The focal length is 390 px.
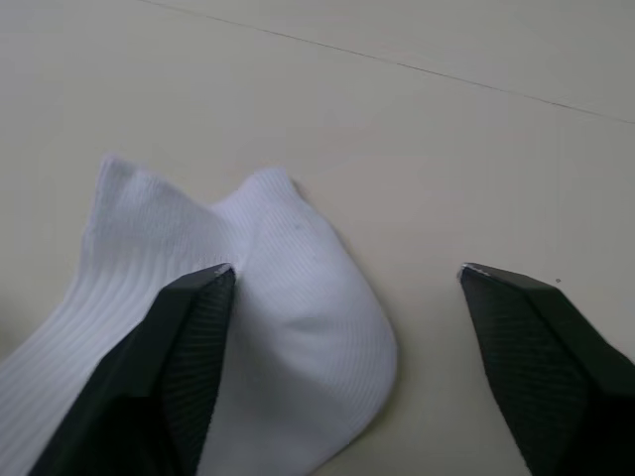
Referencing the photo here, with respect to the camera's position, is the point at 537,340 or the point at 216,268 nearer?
the point at 537,340

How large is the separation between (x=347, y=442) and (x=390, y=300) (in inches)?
1.52

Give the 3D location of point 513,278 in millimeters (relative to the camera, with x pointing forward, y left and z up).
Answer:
(84, -43, -9)

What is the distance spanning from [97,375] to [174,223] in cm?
5.7

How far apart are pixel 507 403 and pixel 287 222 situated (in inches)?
2.87

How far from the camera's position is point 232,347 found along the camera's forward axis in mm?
100

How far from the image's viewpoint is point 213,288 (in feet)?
0.273

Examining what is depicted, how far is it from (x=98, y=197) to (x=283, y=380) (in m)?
0.075

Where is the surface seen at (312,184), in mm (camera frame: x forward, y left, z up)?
(142, 1, 18)

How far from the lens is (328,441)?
0.092m

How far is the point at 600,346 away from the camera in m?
0.061

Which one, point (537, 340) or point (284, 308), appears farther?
point (284, 308)

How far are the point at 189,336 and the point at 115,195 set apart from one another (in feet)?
0.219

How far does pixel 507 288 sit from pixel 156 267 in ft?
0.284

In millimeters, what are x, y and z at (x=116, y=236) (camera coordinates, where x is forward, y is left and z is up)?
(108, 56, -1)

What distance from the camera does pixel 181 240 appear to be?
110 millimetres

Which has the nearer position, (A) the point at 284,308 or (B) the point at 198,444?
(B) the point at 198,444

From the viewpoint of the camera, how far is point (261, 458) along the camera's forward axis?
9.1 cm

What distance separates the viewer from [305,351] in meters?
0.098

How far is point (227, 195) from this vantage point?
0.136m

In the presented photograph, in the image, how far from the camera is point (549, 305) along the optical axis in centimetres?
6.9
